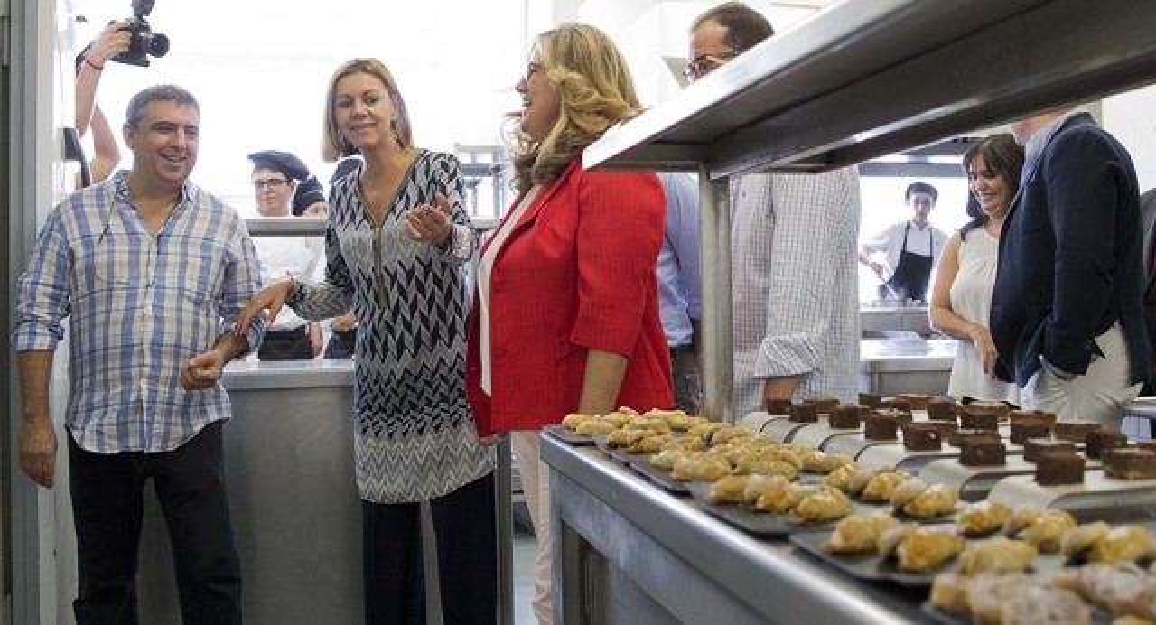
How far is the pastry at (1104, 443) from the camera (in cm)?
104.3
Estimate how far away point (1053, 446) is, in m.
1.013
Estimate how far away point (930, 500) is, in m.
0.898
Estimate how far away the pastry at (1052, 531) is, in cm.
78.9
